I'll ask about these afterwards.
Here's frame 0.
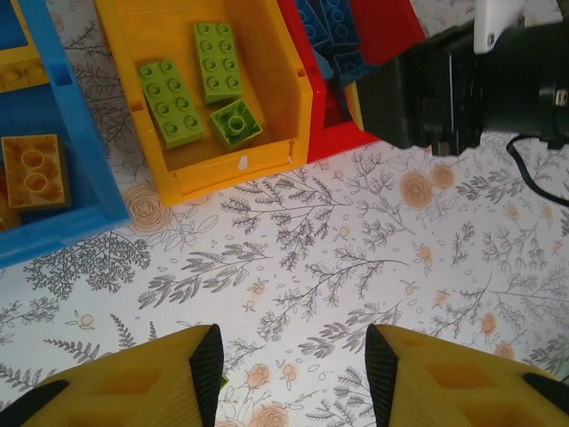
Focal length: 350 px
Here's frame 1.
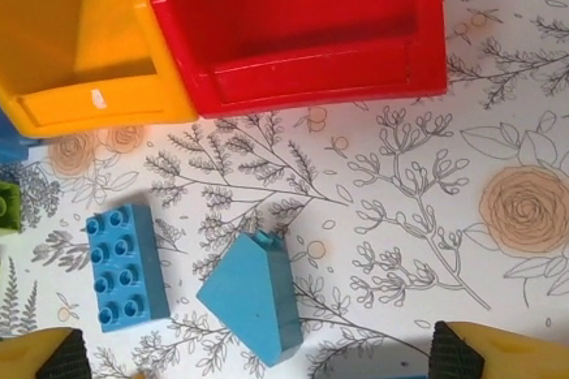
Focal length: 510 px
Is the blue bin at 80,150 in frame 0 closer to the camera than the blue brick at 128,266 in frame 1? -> Yes.
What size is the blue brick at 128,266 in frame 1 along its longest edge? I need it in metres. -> Around 0.062 meters.
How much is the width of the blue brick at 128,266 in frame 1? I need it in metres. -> Around 0.036 meters.
